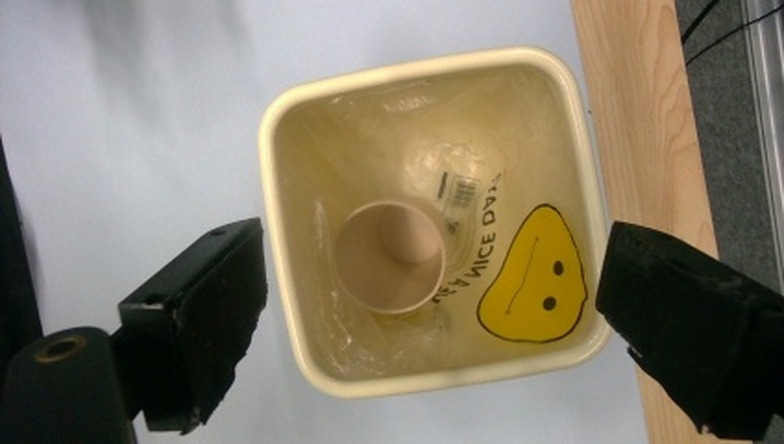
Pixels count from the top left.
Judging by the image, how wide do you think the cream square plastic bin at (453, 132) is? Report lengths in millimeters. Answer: It measures about 162 mm.
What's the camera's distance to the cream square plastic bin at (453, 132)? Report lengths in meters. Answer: It's roughly 0.290 m from the lens.
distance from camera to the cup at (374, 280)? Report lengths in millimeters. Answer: Estimated at 257 mm.
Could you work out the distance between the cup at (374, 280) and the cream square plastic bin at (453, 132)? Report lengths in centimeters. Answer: 12.1 cm
